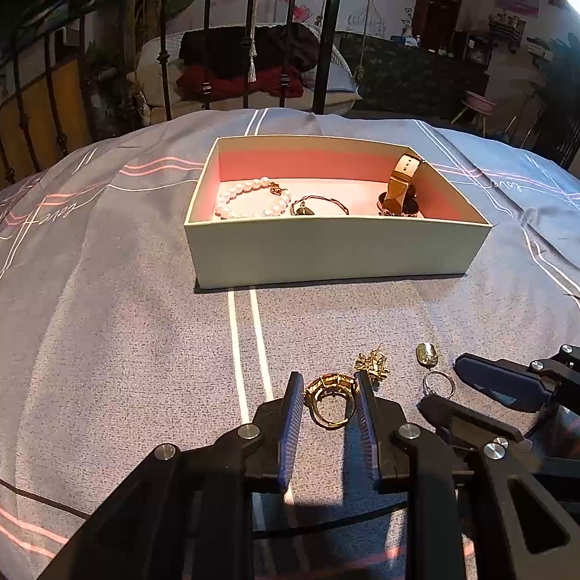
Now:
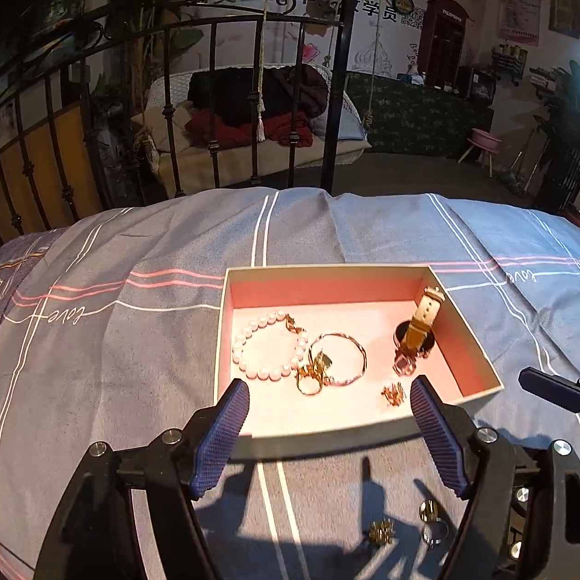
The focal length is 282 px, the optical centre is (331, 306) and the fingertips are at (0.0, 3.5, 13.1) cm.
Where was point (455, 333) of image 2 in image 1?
[436, 191]
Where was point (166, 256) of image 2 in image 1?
[159, 151]
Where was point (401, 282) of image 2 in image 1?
[383, 160]
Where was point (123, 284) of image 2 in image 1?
[116, 175]
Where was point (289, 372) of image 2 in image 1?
[269, 214]
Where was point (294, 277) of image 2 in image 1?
[280, 148]
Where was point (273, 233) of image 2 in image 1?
[262, 134]
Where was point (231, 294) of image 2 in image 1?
[219, 163]
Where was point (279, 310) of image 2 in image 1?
[264, 178]
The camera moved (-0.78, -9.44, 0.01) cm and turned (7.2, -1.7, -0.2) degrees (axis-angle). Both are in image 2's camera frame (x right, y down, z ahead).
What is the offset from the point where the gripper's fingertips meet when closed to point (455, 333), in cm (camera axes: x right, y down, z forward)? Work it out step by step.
In image 1: (436, 191)
Lens distortion: too large to triangulate
Depth ≈ 23.2 cm
Right of the camera ≈ 11.0 cm
Down from the camera ≈ 2.4 cm
Offset = (right, down, depth) - fingertips = (11.0, 2.4, 23.2) - (0.0, 3.5, 13.1) = (11.0, -1.1, 10.1) cm
Between the fingers? no
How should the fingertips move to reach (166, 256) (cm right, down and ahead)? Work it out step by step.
In image 1: (159, 151)
Lens distortion: too large to triangulate
Depth ≈ 27.7 cm
Right of the camera ≈ -18.7 cm
Down from the camera ≈ -5.7 cm
Offset = (right, down, depth) - fingertips = (-18.7, -5.7, 27.7) - (0.0, 3.5, 13.1) = (-18.7, -9.2, 14.6) cm
Between the fingers? no
